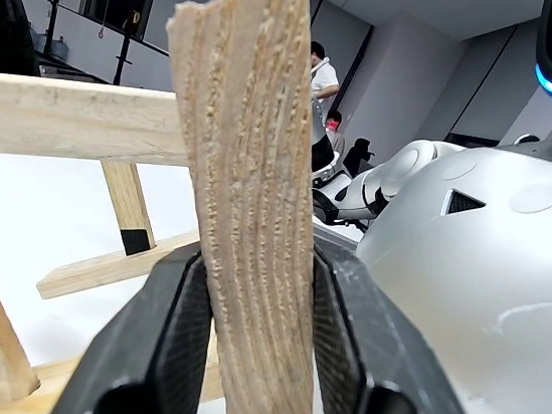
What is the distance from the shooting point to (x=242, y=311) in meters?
0.081

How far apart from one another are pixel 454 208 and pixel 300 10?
0.154 metres

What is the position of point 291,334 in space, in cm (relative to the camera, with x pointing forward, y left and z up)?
(8.2, -0.4, -3.5)

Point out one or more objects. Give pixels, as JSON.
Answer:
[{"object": "crossbar", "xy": [127, 201]}]

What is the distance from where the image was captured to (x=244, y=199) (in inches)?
2.93

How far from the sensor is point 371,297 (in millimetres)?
64

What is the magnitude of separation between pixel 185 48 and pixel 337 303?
2.53 inches

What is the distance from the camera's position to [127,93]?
0.116 meters

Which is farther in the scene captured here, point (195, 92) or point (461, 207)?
point (461, 207)

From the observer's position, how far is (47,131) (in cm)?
11.3

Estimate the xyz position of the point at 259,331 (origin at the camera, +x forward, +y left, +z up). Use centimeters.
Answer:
(8.2, 0.4, -3.4)

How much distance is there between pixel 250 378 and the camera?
0.274 feet

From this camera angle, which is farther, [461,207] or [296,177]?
[461,207]

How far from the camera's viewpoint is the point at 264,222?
76 mm

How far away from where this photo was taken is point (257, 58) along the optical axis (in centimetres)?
6.8

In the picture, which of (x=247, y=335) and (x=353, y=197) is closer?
(x=247, y=335)

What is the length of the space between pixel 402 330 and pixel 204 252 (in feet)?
0.160

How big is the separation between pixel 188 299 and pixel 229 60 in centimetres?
5.3
